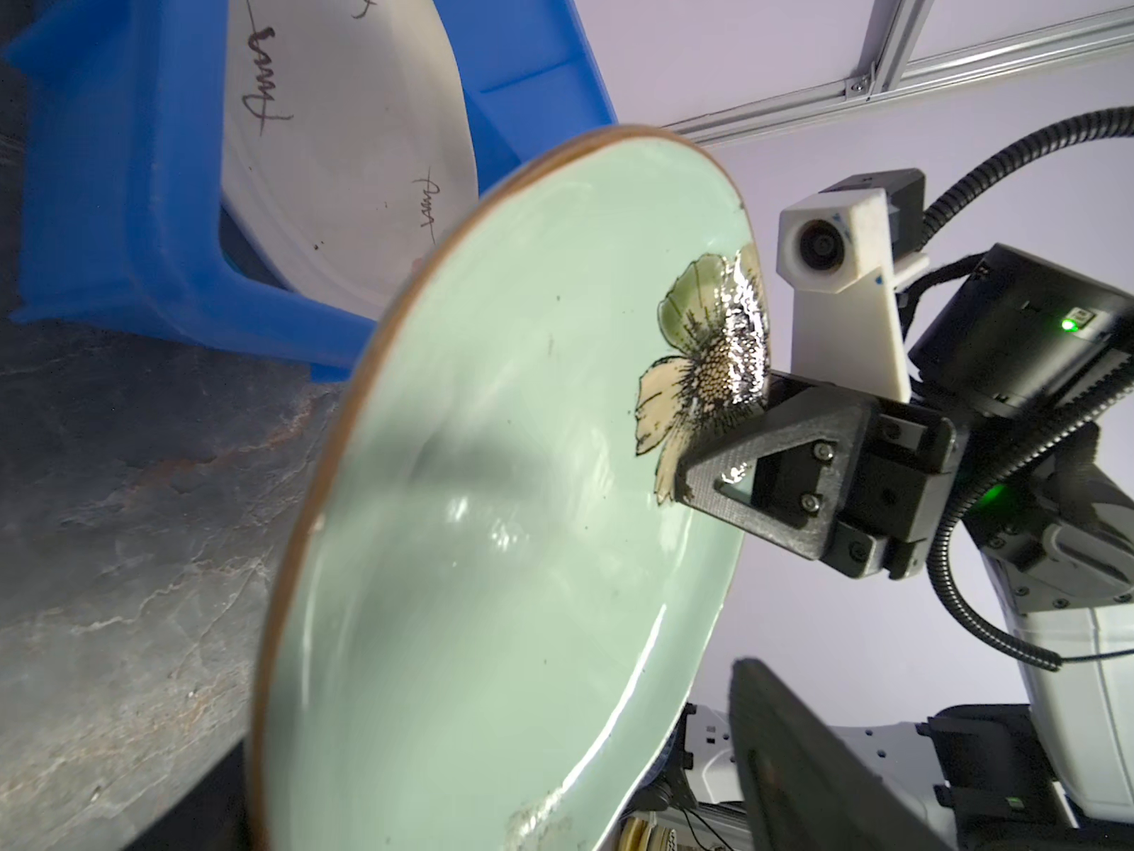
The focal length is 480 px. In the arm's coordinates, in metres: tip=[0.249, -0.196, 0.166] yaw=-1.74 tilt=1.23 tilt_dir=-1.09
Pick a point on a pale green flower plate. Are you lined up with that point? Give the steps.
Pale green flower plate: pixel (499, 598)
Where the gripper would land if lowered vertically: (84, 619)
Offset right in the picture ≈ 0.022 m
Offset up in the picture ≈ 0.012 m
Picture right, in the arm's axes = (cos(yaw), sin(yaw)) = (cos(-1.74), sin(-1.74)) = (-0.168, -0.986)
Picture up, in the arm's axes = (-sin(yaw), cos(yaw)) = (0.986, -0.168)
Move = offset right · picture right + offset up · picture up = 0.022 · (-0.168, -0.986) + 0.012 · (0.986, -0.168) = (0.008, -0.024) m
Goal = tip + move = (0.249, -0.196) + (0.008, -0.024) = (0.257, -0.220) m
Length of the move = √(0.008² + (-0.024)²) = 0.025 m
Lined up (within 0.02 m)? 0.025 ≥ 0.02, so no
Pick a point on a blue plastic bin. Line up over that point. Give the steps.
Blue plastic bin: pixel (135, 63)
Where the gripper would land if lowered vertically: (84, 619)
Offset right in the picture ≈ -0.046 m (as if seen from straight overhead; perspective puts the point's pixel right of the landing spot)
Offset up in the picture ≈ 0.113 m
Picture right, in the arm's axes = (cos(yaw), sin(yaw)) = (cos(-1.74), sin(-1.74)) = (-0.168, -0.986)
Picture up, in the arm's axes = (-sin(yaw), cos(yaw)) = (0.986, -0.168)
Move = offset right · picture right + offset up · picture up = -0.046 · (-0.168, -0.986) + 0.113 · (0.986, -0.168) = (0.119, 0.026) m
Goal = tip + move = (0.249, -0.196) + (0.119, 0.026) = (0.368, -0.170) m
Length of the move = √(0.119² + 0.026²) = 0.122 m
Lined up to begin with (within 0.02 m)? 0.122 ≥ 0.02, so no
